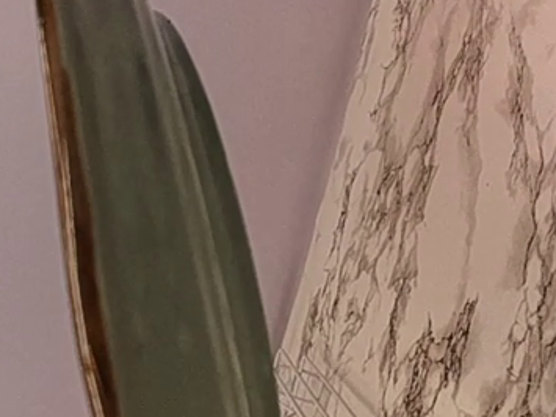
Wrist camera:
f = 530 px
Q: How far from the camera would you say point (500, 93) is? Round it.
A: 35 centimeters
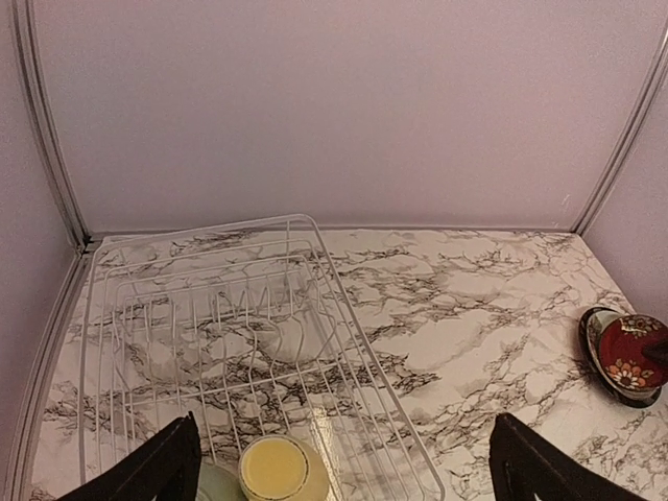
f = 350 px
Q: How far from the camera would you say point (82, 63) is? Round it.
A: 38 centimeters
